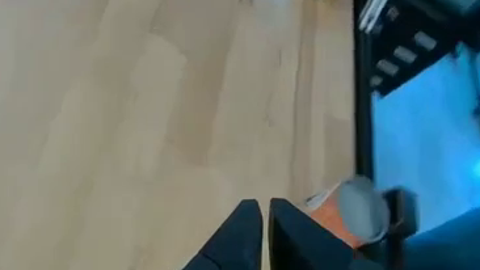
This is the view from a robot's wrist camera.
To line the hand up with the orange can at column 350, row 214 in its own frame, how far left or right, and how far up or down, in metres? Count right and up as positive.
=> (+0.113, -0.145)
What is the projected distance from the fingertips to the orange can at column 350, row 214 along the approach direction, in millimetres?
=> 260
